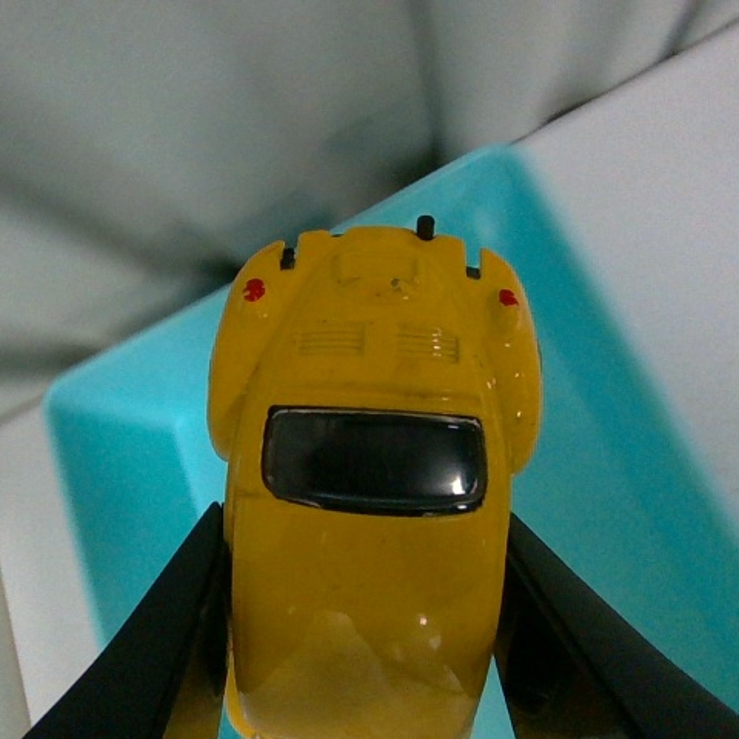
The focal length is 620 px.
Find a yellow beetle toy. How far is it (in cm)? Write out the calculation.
Position in the image: (370, 464)
Opposite edges: (228, 477), (513, 477)
Apparent size = 513 − 228 = 285 px
Physical size ≈ 3.6 cm
Depth = focal length × physical size ÷ apparent size = 620 × 3.6 ÷ 285 = 7.8 cm
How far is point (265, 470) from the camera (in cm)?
7.5
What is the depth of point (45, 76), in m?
0.169
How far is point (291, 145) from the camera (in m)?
0.247
